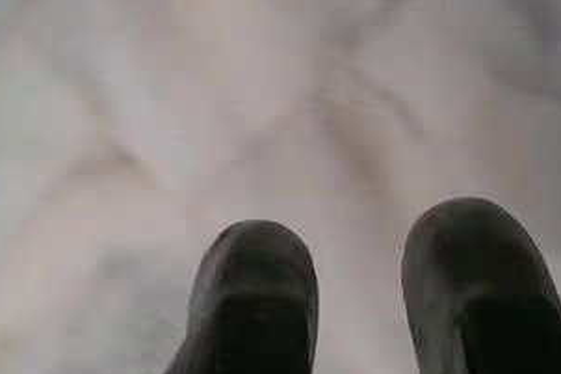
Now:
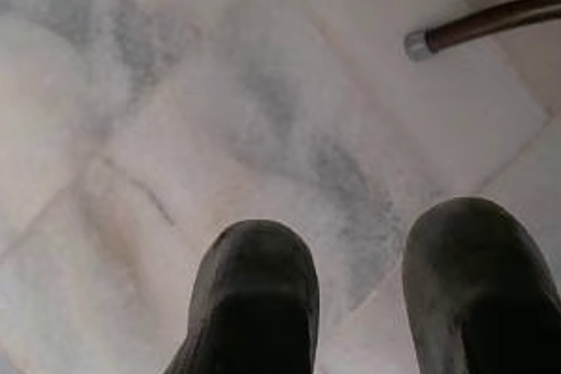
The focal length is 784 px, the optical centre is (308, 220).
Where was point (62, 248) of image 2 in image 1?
[301, 158]
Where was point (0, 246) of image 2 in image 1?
[235, 153]
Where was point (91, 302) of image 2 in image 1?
[330, 215]
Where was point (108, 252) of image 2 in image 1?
[351, 164]
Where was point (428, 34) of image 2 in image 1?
out of view
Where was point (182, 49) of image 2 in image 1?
out of view
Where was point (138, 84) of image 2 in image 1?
out of view
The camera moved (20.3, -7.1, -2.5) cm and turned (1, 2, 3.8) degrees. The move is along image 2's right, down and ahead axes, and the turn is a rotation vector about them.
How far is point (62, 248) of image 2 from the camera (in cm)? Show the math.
Match in image 1: (301, 158)
Lens distortion: small
With the camera's turn undone = (301, 158) rotated by (-1, -2, -3.8) degrees = (270, 173)
Parallax in x = 270 - 62 = 208 px
Pixels from centre = 270 - 308 = -38 px
Depth = (focal length * move right - pixels from centre * move ahead) / parallax = (784 * 20.3 - (-38) * (-2.5)) / 208 = (15915.2 - 95) / 208 = 15820.2 / 208 = 76.1 cm
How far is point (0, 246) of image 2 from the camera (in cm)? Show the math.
Match in image 1: (235, 153)
Lens distortion: small
With the camera's turn undone = (235, 153) rotated by (-1, -2, -3.8) degrees = (204, 172)
Parallax in x = 204 - 0 = 204 px
Pixels from centre = 204 - 308 = -104 px
Depth = (focal length * move right - pixels from centre * move ahead) / parallax = (784 * 20.3 - (-104) * (-2.5)) / 204 = (15915.2 - 260) / 204 = 15655.2 / 204 = 76.7 cm
